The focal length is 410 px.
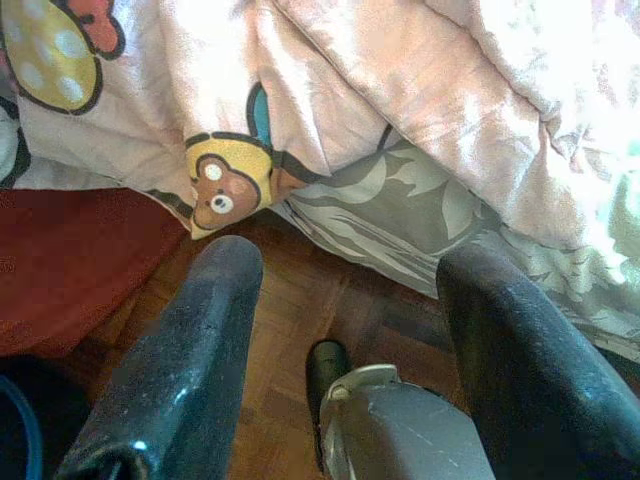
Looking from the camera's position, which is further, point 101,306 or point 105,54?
point 101,306

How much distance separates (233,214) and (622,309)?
0.288 meters

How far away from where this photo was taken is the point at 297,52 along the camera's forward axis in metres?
0.202

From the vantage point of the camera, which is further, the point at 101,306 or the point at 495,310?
the point at 101,306

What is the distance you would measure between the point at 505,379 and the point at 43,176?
33.1 cm

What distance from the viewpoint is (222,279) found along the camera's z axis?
76 millimetres

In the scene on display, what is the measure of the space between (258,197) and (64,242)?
304 mm

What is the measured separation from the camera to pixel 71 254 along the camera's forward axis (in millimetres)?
445

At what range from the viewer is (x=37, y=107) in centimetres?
24.2

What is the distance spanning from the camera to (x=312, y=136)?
0.218 metres

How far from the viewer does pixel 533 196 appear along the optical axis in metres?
0.211

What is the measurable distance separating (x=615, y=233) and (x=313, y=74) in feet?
0.687

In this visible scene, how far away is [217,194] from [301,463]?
1.767ft

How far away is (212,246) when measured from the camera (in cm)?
9.6

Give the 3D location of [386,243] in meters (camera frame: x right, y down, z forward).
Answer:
(0.057, 0.004, 0.340)

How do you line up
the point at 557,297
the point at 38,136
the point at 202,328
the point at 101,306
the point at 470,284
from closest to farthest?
the point at 202,328 < the point at 470,284 < the point at 38,136 < the point at 557,297 < the point at 101,306

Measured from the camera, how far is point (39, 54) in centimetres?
22.3

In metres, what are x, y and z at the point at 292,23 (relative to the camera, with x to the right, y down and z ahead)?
(-0.013, -0.108, 0.201)

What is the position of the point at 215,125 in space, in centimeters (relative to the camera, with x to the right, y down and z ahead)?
(-5.6, -6.1, 21.7)

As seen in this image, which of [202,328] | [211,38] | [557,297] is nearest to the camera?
[202,328]

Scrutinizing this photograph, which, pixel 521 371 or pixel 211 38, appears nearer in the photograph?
pixel 521 371

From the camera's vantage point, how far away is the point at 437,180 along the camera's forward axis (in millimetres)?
242

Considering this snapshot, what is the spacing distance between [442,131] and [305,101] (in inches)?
2.84
